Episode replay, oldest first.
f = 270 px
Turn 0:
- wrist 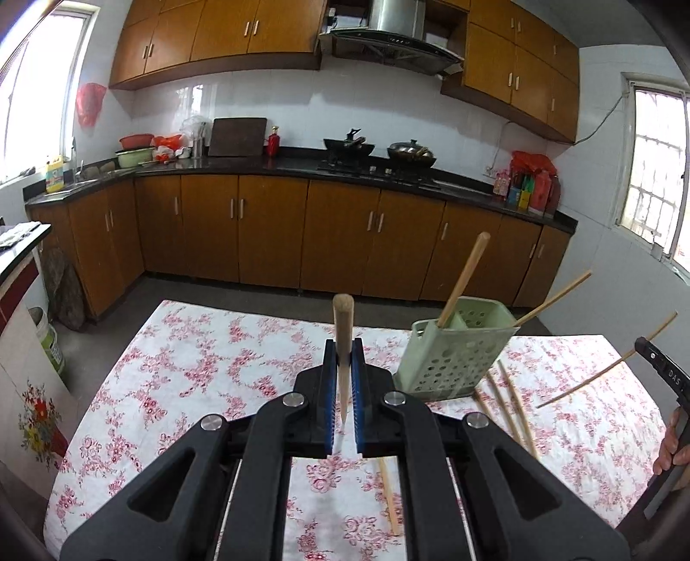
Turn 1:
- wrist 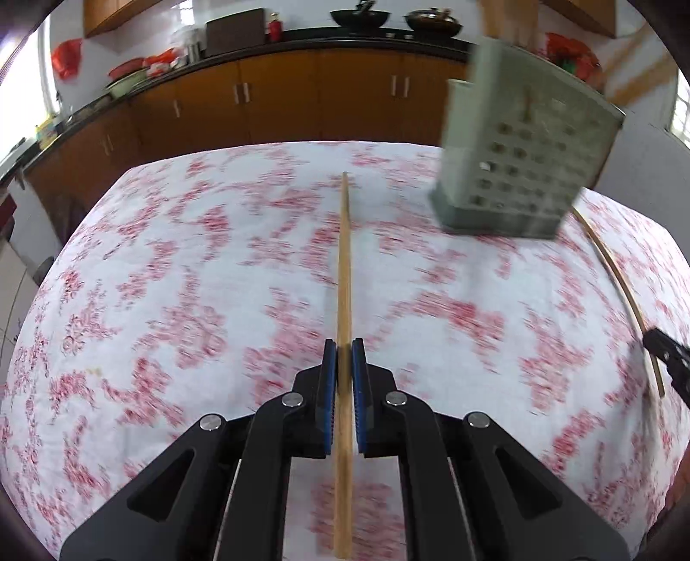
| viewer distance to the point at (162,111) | 990 millimetres |
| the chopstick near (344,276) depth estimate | 150 millimetres |
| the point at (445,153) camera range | 172 millimetres |
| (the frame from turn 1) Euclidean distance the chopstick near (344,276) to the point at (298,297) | 29 millimetres |
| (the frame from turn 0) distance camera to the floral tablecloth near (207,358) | 345 millimetres |
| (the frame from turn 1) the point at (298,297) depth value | 152 millimetres |
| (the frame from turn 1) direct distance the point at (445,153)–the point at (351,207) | 85 millimetres |
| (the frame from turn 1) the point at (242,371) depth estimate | 123 millimetres |
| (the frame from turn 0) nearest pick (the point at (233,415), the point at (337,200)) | the point at (233,415) |
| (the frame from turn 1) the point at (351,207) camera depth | 202 millimetres |
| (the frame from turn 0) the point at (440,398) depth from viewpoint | 344 millimetres |
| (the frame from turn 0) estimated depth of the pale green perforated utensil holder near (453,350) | 285 millimetres |
